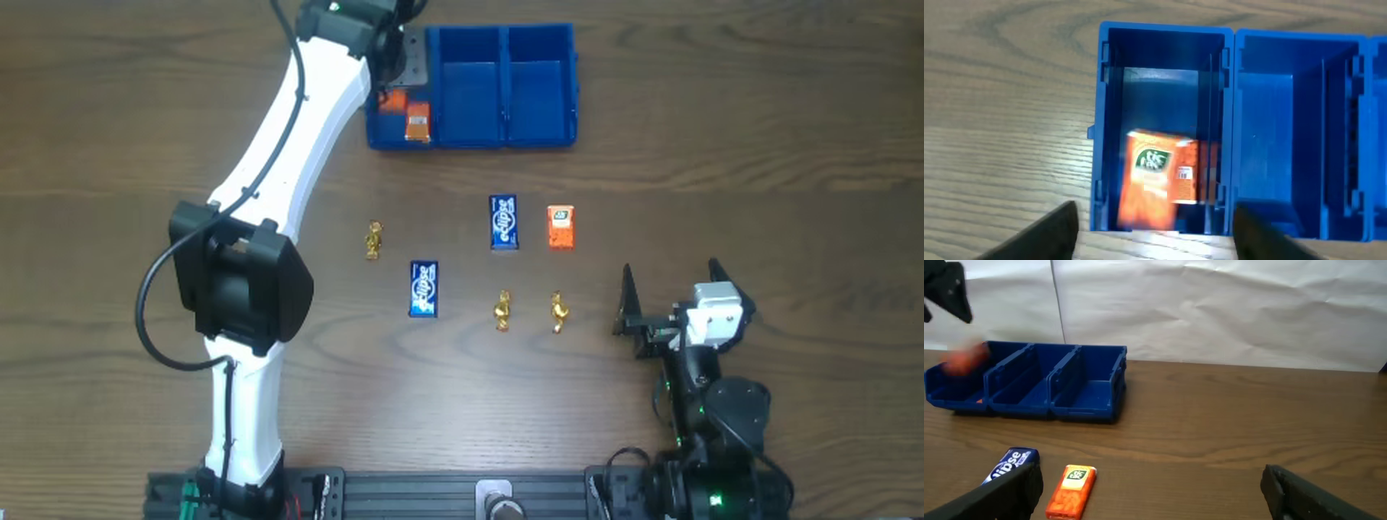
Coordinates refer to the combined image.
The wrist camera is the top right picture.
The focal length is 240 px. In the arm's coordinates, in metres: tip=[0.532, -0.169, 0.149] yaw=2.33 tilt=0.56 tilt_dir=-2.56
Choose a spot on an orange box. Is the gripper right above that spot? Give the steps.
Orange box: pixel (1157, 183)
Where the gripper would land: (1145, 182)
Offset right in the picture ≈ 0.011 m
Offset up in the picture ≈ -0.002 m
Picture right, in the arm's axes = (cos(yaw), sin(yaw)) = (cos(2.33), sin(2.33)) = (-0.688, 0.725)
Picture up, in the arm's axes = (-sin(yaw), cos(yaw)) = (-0.725, -0.688)
Move = offset right · picture right + offset up · picture up = 0.011 · (-0.688, 0.725) + (-0.002) · (-0.725, -0.688) = (-0.006, 0.009) m
Goal = tip + move = (0.532, -0.169) + (-0.006, 0.009) = (0.526, -0.160) m
Distance to move = √((-0.006)² + 0.009²) = 0.011 m
Lined up (within 0.02 m)? 0.011 < 0.02, so yes
